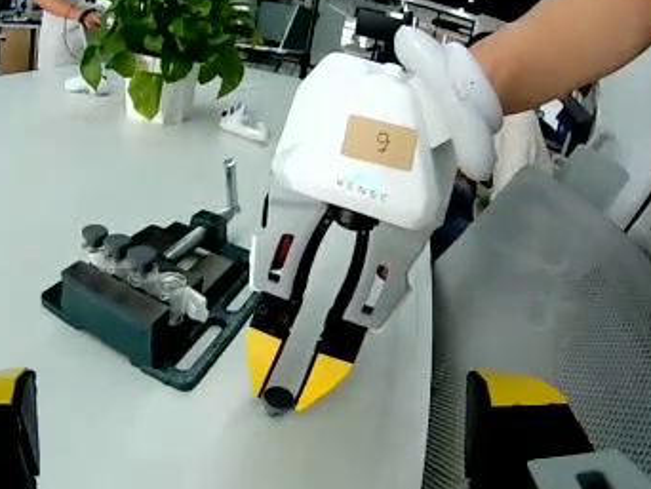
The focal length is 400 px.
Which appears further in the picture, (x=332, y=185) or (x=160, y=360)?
(x=160, y=360)

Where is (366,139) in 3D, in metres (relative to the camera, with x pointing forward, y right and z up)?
(0.133, 0.015, 0.035)

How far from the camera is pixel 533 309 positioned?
302 millimetres

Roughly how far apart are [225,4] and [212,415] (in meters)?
0.68

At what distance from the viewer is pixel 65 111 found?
641mm

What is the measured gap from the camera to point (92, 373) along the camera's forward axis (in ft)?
0.70

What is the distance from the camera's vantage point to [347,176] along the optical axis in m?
0.13

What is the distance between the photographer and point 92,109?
68.6 centimetres

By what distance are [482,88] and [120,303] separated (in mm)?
222

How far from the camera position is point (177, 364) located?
246 millimetres

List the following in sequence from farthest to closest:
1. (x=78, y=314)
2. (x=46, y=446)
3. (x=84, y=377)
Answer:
(x=78, y=314)
(x=84, y=377)
(x=46, y=446)

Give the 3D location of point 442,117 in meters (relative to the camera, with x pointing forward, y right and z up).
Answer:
(0.130, 0.042, 0.042)

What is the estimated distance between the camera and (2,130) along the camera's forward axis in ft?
1.61

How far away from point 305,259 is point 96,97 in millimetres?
836

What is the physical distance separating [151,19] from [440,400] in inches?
27.49

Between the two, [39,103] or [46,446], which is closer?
[46,446]

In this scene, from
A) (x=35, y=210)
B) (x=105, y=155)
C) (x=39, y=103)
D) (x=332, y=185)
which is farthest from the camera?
(x=39, y=103)

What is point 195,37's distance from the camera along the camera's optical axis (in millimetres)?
601

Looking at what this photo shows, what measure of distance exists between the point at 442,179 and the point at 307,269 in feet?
0.32

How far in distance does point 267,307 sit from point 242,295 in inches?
4.69

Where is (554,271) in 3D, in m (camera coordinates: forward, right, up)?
(0.306, 0.199, -0.027)

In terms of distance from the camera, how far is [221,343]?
0.887ft
